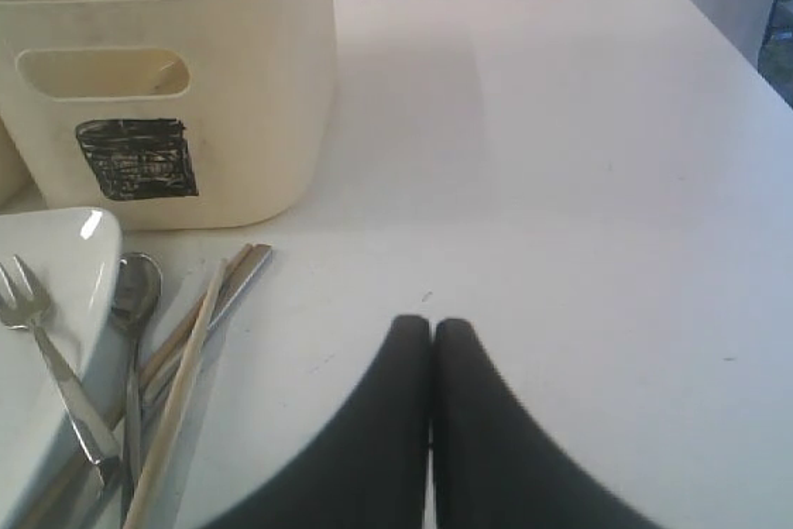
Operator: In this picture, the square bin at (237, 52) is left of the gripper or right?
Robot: left
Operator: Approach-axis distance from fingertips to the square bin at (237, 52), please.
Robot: roughly 8.8 inches
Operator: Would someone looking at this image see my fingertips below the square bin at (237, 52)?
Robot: yes
